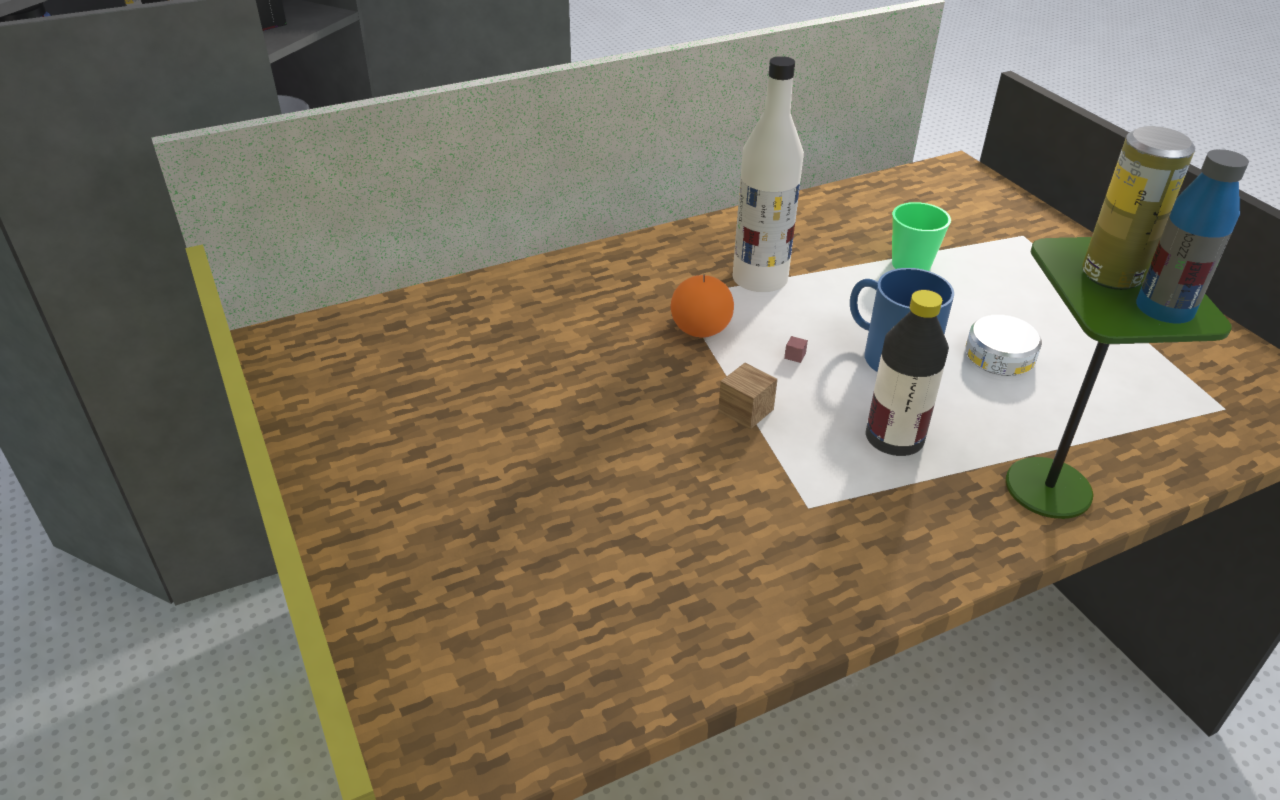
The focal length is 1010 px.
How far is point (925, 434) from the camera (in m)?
1.11
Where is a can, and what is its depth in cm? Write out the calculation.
Position in the image: (1003, 345)
Edges: (969, 334), (1037, 356)
Size in pixels = sqrt((1037 - 969)^2 + (356 - 334)^2) = 71 px
Physical size: about 8.1 cm
Distance = focal length * physical size / size in pixels = 1010 * 8.1 / 71 = 115.2 cm
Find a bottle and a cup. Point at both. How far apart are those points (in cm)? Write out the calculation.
Bottle: at (1194, 240), depth: about 81.4 cm
Cup: at (917, 241), depth: about 135.1 cm
Offset across the image: about 11.2 cm
Depth offset = 135.1 - 81.4 = 53.7 cm
Straight-line distance = sqrt(offset across the image^2 + depth offset^2) = sqrt(11.2^2 + 53.7^2) = 54.9 cm
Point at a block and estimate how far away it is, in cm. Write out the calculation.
Position in the image: (747, 395)
Edges: (720, 382), (773, 408)
Size in pixels = sqrt((773 - 720)^2 + (408 - 382)^2) = 59 px
Physical size: about 7.0 cm
Distance = focal length * physical size / size in pixels = 1010 * 7.0 / 59 = 119.8 cm
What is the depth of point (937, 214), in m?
1.39
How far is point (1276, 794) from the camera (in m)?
1.56
